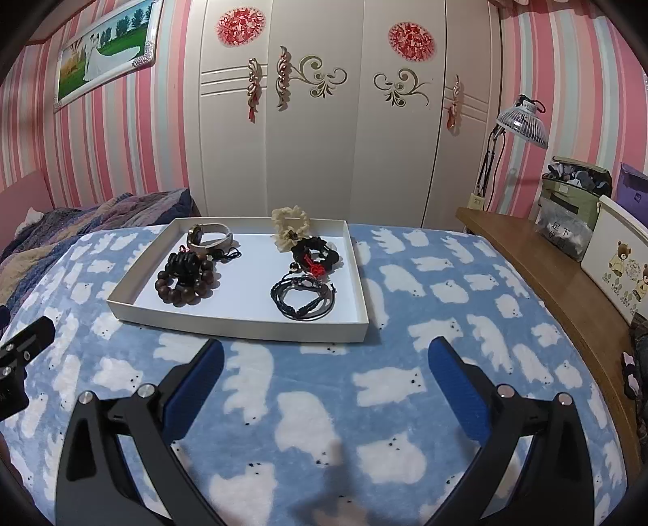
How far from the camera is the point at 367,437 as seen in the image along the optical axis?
179mm

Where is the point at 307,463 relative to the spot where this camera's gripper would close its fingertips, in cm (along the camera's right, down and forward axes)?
(-1.5, 12.4, 2.7)

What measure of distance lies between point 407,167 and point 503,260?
2.630ft

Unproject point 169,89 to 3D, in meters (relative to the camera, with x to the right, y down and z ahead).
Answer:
(-1.090, -1.243, 1.161)

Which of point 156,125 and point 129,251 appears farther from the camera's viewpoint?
point 156,125

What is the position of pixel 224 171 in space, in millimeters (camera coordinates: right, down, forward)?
(-467, -443, 1038)

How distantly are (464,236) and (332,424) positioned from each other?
19.42 inches

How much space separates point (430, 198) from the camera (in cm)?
118.1

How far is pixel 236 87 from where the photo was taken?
81.9 cm

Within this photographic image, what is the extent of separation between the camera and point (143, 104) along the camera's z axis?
117.0 cm

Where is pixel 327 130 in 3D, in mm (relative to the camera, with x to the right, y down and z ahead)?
(12, -599, 981)

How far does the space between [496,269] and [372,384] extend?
0.356m

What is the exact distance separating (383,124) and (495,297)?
94.2 cm

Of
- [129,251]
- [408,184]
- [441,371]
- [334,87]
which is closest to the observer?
[441,371]

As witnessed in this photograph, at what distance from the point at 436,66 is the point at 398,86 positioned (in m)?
0.240

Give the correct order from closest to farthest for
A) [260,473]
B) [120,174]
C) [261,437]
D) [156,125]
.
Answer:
[260,473] → [261,437] → [156,125] → [120,174]

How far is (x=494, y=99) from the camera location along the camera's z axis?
881mm

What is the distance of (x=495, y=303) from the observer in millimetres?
324

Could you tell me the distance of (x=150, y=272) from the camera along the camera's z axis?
32.9 cm

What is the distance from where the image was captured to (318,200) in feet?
3.834

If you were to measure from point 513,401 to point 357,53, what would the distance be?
1.215 meters

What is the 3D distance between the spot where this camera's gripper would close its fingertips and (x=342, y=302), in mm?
192

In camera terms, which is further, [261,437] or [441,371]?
[261,437]

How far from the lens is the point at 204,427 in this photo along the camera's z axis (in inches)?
6.65

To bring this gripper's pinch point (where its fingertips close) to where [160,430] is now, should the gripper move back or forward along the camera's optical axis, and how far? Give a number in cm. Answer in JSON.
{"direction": "back", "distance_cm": 8.1}

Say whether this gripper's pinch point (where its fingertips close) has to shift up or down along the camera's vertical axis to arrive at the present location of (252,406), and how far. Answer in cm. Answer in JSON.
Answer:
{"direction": "down", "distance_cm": 9.2}

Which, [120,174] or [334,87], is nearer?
[334,87]
